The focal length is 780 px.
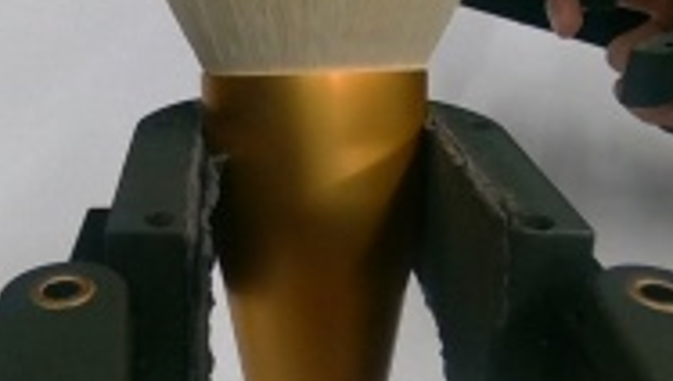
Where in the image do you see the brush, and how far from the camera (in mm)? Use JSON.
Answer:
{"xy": [314, 134], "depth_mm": 82}

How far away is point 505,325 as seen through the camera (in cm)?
7.4

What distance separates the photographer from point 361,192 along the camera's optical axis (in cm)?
8.6

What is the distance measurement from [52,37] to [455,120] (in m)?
0.361

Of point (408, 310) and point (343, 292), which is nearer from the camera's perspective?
point (343, 292)

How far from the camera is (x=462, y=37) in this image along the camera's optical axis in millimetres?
508

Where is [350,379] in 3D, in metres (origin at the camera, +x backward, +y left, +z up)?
(-0.093, -0.001, -0.021)

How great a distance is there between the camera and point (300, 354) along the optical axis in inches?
3.57

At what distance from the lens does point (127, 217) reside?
71 mm

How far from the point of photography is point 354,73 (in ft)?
0.269

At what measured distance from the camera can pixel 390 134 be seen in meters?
0.086

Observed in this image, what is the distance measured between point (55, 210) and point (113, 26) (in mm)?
148

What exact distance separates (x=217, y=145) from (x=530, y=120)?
0.389 m

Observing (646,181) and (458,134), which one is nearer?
(458,134)

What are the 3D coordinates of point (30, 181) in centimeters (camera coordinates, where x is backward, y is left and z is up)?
(-32.5, 13.2, 0.4)

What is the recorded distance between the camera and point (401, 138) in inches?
3.44

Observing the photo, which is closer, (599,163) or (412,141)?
(412,141)

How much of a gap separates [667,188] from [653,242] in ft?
0.164
